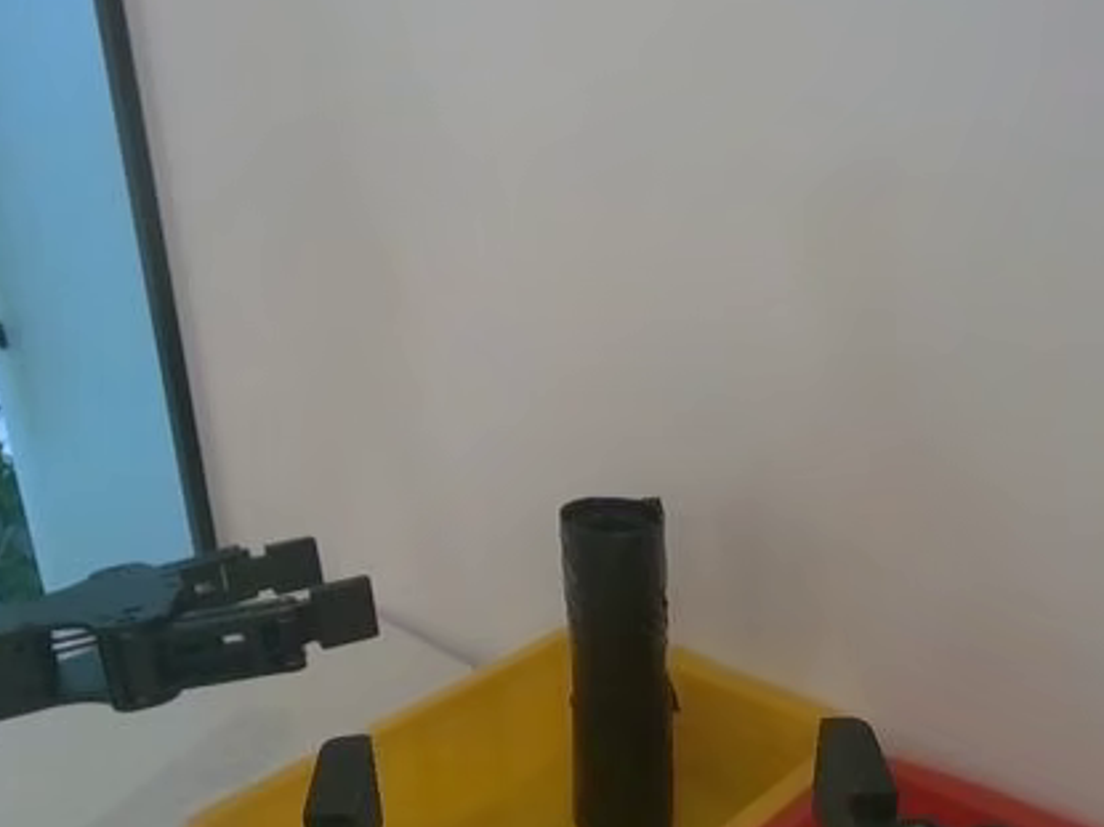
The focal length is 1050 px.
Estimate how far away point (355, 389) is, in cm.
68.6
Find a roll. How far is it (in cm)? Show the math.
Location: (618, 679)
Opposite edges: (569, 681), (667, 676)
Apparent size = sqrt((667 - 569)^2 + (681 - 676)^2) = 98 px
Actual size ≈ 4.2 cm
Distance from the camera = focal length * actual size / apparent size = 1050 * 4.2 / 98 = 45.0 cm
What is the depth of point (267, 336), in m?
0.76
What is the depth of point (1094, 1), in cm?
31.9
